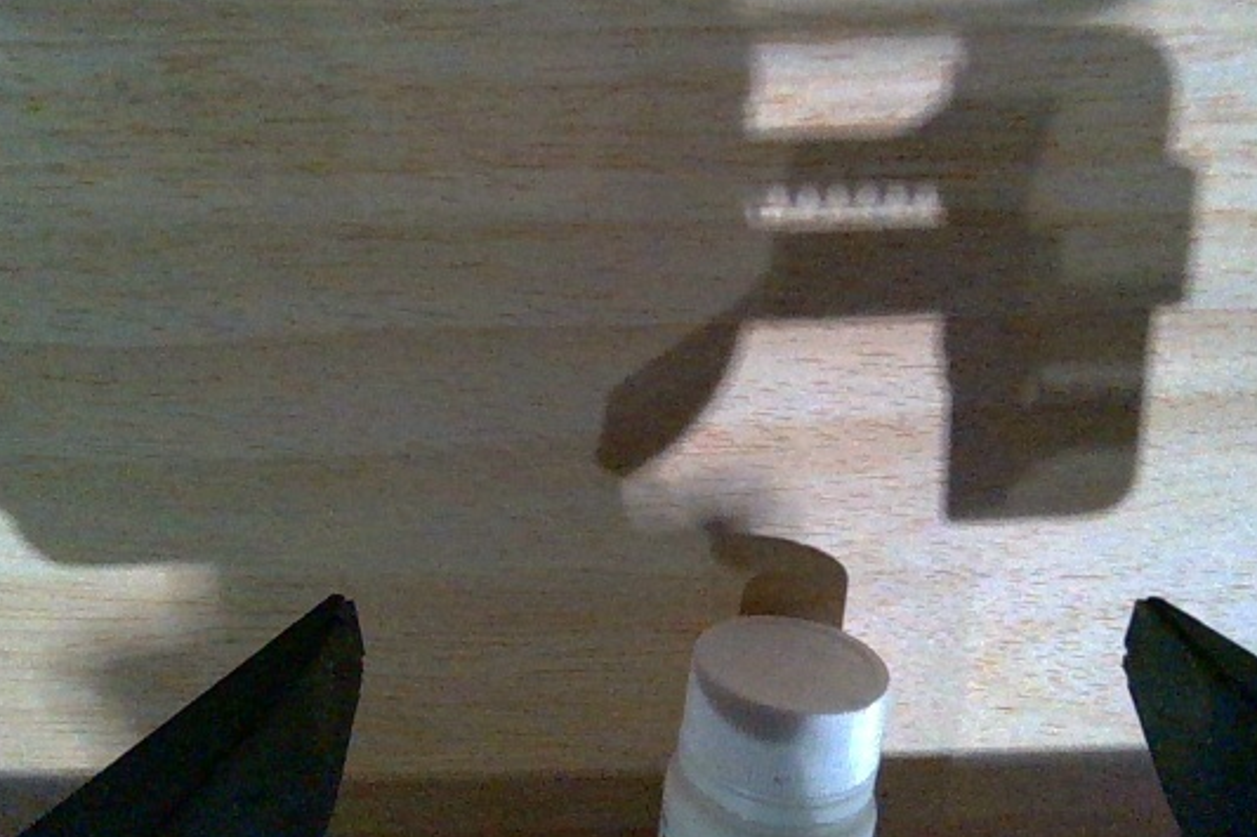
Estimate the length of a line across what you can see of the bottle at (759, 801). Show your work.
Real size ≈ 2.8 cm
Edges: (663, 791), (876, 815)
Apparent size = √((876 − 663)² + (815 − 791)²) = 214 px
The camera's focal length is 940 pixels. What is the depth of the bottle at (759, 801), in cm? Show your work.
Depth = focal length × real size / apparent size = 940 × 2.8 / 214 = 12.3 cm
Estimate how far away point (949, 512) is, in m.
0.134
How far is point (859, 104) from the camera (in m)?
0.117
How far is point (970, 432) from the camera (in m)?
0.131
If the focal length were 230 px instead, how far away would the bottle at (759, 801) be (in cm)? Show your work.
Depth = focal length × real size / apparent size = 230 × 2.8 / 214 = 3.0 cm
